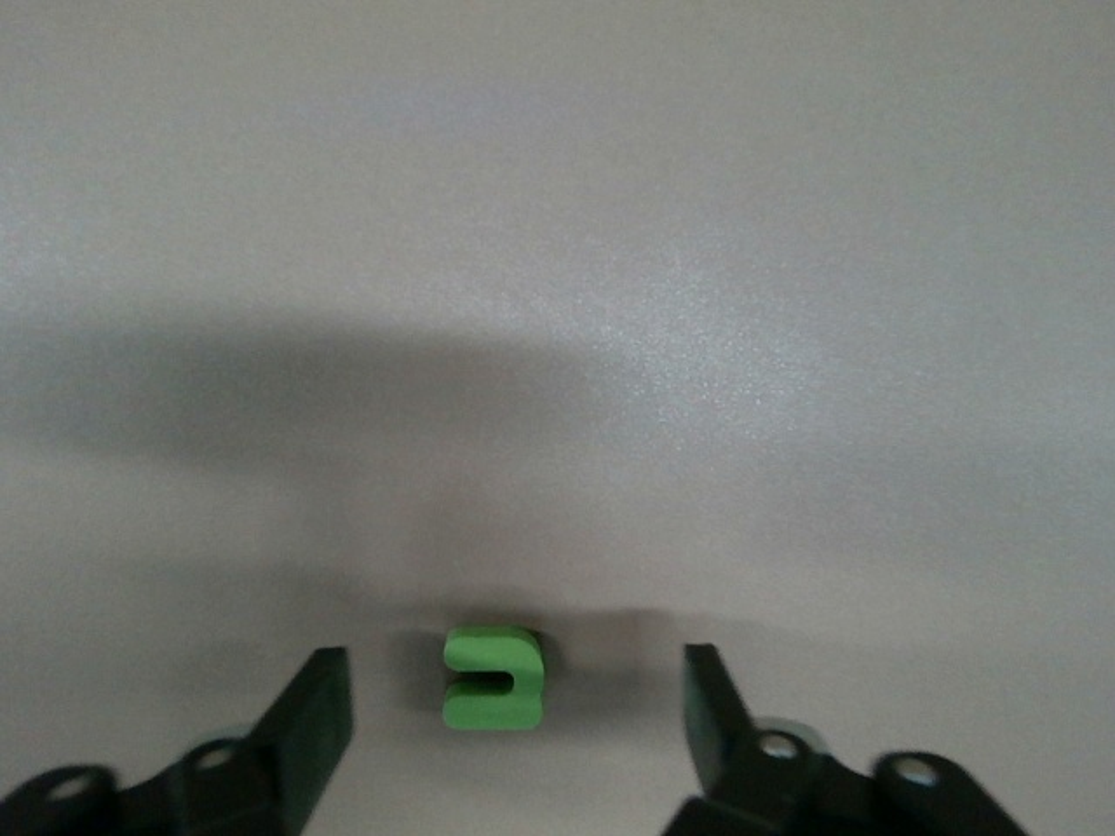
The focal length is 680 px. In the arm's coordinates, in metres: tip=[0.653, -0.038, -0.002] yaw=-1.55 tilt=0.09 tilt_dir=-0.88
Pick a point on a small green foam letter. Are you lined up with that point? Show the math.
Small green foam letter: at (497, 695)
Spot straight below the gripper: (516, 666)
Gap right in the picture: about -0.005 m
Gap up in the picture: about -0.007 m
Picture right, in the arm's axes = (cos(yaw), sin(yaw)) = (cos(-1.55), sin(-1.55)) = (0.021, -1.000)
Picture up, in the arm's axes = (-sin(yaw), cos(yaw)) = (1.000, 0.021)
Move = gap right * picture right + gap up * picture up = -0.005 * (0.021, -1.000) + (-0.007) * (1.000, 0.021) = (-0.007, 0.005) m
New position = tip + move = (0.653, -0.038) + (-0.007, 0.005) = (0.646, -0.033) m
Length of the move = sqrt((-0.007)^2 + 0.005^2) = 0.009 m
Lined up (within 0.02 m)? 0.009 < 0.02, so yes
